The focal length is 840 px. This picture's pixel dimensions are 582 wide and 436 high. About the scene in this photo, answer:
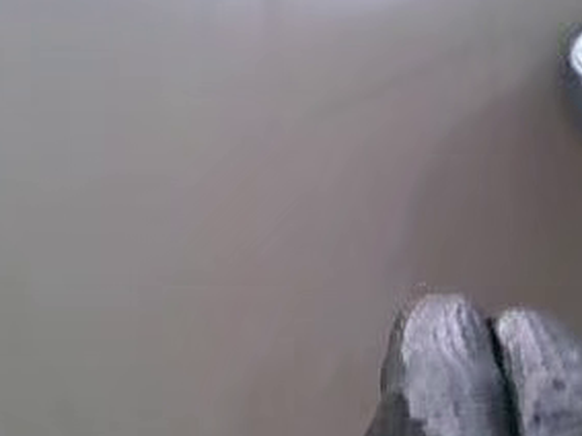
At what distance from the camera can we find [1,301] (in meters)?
0.471

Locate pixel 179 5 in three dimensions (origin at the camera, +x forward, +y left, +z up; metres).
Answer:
(0.483, 0.059, 0.117)

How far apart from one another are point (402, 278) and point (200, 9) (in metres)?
0.267

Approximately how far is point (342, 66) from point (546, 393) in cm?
50.4

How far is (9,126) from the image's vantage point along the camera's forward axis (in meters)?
0.449

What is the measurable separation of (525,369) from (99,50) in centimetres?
42.1

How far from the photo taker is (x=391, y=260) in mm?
637

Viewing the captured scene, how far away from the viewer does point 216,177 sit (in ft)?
1.728

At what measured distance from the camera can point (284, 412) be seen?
0.617m

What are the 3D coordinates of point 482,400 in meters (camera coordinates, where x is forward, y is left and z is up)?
(0.070, -0.016, -0.016)

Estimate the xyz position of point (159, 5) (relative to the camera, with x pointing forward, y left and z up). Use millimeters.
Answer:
(477, 69, 115)

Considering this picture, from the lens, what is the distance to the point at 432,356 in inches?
3.03

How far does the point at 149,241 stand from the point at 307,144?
0.122 meters

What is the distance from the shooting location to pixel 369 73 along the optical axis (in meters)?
0.575

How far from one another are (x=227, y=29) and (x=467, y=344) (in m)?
0.445

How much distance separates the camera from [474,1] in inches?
24.25

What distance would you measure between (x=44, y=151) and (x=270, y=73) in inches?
5.64

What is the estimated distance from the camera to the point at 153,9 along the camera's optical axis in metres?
0.475
